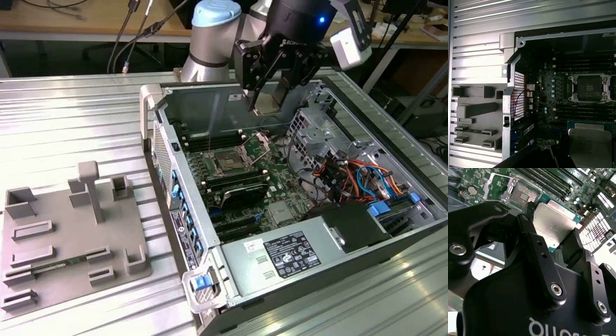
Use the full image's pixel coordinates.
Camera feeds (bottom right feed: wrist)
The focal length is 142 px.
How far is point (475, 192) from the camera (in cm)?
33.4
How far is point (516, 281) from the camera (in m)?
0.071
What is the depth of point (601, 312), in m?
0.073
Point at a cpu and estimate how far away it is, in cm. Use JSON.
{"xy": [552, 223], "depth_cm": 15.0}
